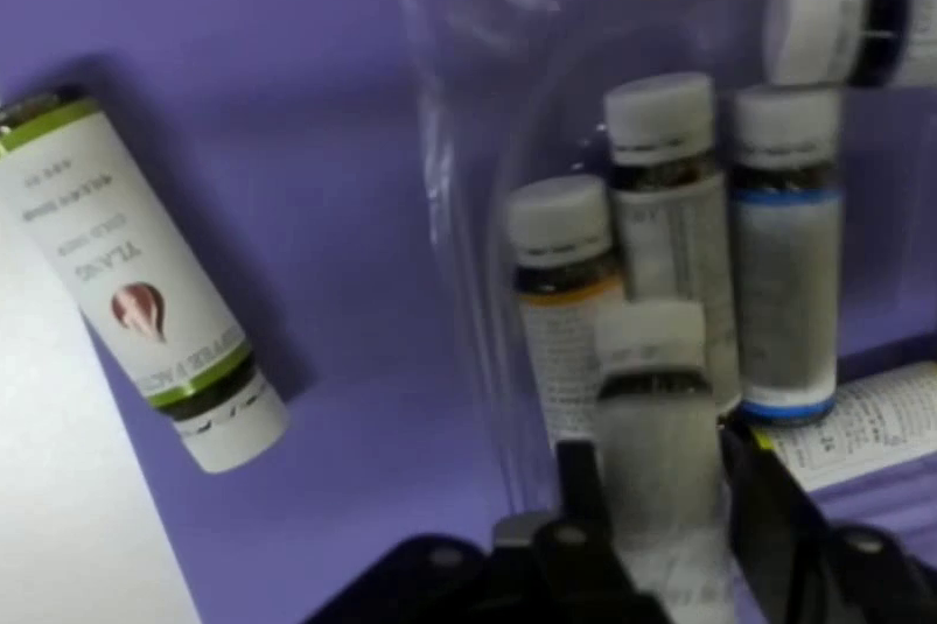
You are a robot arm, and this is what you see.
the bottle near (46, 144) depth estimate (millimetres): 154
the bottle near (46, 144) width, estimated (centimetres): 2
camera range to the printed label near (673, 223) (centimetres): 17
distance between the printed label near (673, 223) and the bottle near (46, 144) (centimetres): 12
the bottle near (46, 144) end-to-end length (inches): 3
